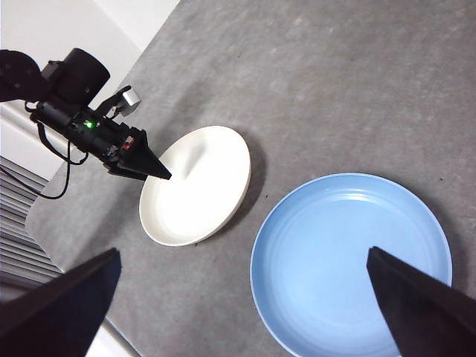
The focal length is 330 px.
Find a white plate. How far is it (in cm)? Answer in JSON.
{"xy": [196, 186], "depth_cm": 52.3}
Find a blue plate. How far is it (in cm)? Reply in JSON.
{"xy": [349, 260], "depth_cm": 35.5}
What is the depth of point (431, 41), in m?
0.444
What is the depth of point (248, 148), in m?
0.466
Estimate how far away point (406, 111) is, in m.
0.412
